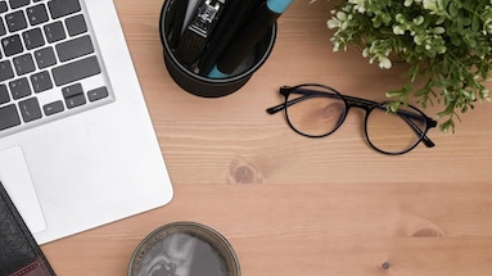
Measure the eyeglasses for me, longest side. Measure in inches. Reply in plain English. Probably 5.8 inches.
